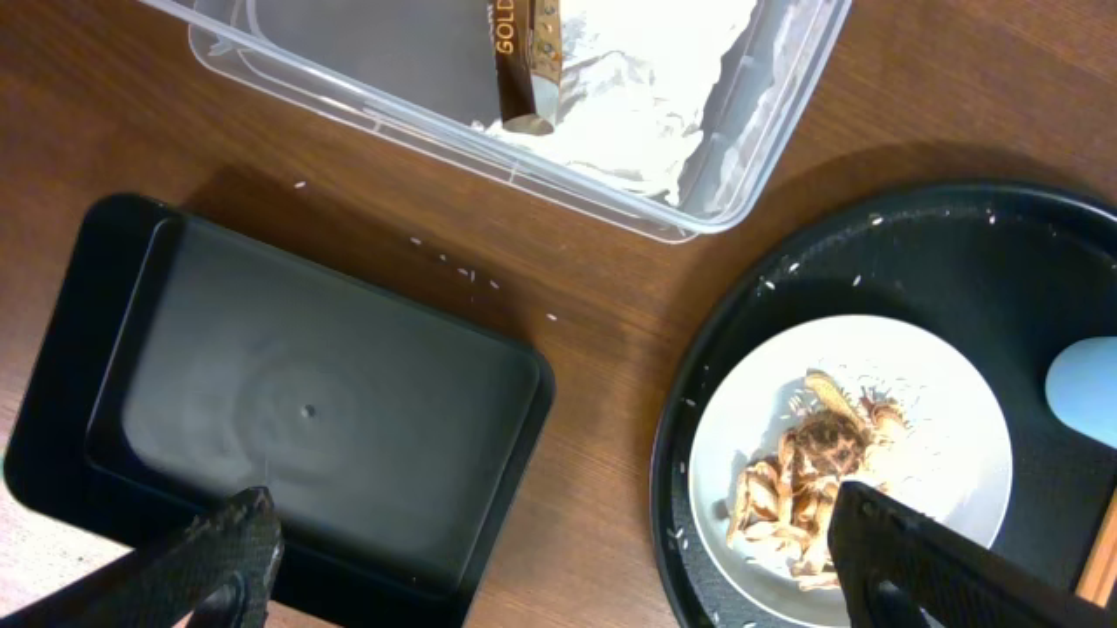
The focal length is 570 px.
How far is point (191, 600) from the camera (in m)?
0.07
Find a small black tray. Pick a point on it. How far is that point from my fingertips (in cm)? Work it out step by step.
Where the fingertips would meet: at (554, 515), depth ≈ 9.5 cm
Small black tray: at (241, 372), depth ≈ 34.7 cm
Ahead = object depth - fingertip depth = 34.7 - 9.5 = 25.2 cm
Right of the fingertips ≈ -19.6 cm
Down from the fingertips ≈ 0.2 cm
Distance = sqrt(ahead^2 + right^2 + down^2) = sqrt(25.2^2 + (-19.6)^2 + 0.2^2) = 31.9 cm
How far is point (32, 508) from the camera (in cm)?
31.7
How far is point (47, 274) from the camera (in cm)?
34.8
